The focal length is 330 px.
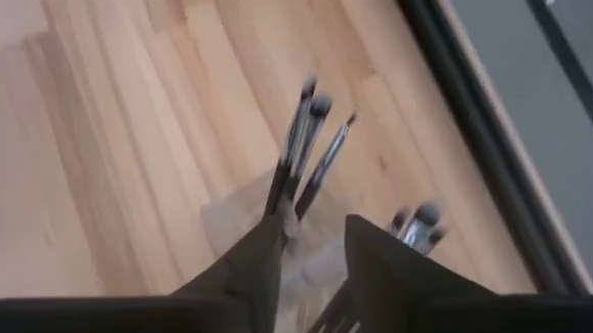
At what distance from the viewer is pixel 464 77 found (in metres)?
0.24

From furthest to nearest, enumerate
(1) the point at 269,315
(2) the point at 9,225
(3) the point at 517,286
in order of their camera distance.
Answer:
(3) the point at 517,286, (2) the point at 9,225, (1) the point at 269,315

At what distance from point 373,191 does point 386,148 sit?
3.3cm

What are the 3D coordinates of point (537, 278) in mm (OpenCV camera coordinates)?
(170, 79, 238)

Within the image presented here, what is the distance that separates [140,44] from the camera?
243mm

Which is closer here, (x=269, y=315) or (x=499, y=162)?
(x=269, y=315)

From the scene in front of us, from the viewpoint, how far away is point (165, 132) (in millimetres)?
234

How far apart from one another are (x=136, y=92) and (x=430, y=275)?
0.23 metres

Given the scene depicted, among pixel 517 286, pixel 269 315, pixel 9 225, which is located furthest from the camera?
pixel 517 286

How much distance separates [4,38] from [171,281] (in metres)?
0.21

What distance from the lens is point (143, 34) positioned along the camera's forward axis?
244 millimetres

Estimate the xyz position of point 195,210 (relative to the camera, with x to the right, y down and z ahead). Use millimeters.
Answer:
(-70, 31, 227)

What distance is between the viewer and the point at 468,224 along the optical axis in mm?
243

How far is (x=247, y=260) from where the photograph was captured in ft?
0.23

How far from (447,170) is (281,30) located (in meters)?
0.16

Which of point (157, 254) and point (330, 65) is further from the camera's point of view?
point (330, 65)

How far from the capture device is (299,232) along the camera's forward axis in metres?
0.23

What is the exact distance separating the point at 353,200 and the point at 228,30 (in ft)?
0.52

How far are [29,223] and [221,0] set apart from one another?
0.21 m

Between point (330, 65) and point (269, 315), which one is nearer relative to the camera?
point (269, 315)

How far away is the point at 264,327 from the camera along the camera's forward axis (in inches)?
2.62

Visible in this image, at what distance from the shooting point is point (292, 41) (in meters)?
0.25

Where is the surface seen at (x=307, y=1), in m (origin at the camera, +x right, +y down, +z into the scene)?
(0.008, -0.128, 0.260)
